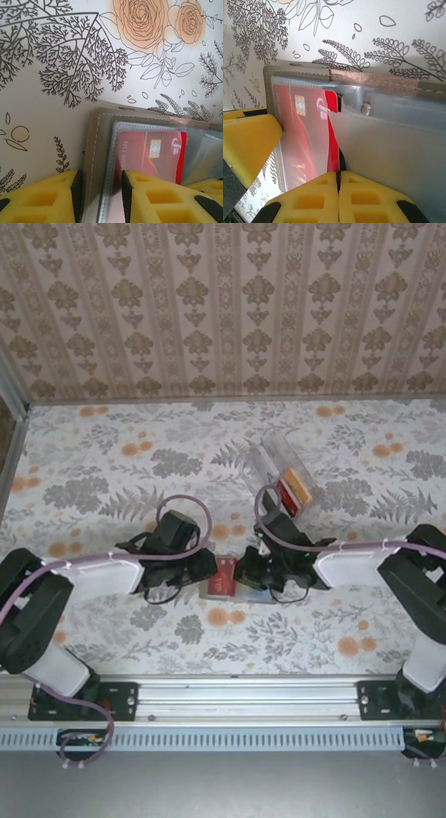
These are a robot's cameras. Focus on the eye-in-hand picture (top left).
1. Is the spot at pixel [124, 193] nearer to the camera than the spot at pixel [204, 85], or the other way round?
The spot at pixel [124, 193].
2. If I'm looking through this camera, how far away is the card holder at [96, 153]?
89mm.
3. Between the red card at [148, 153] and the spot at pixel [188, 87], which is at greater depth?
The spot at pixel [188, 87].
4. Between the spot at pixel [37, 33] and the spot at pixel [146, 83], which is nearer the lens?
The spot at pixel [37, 33].
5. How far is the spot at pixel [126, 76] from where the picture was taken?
102mm.
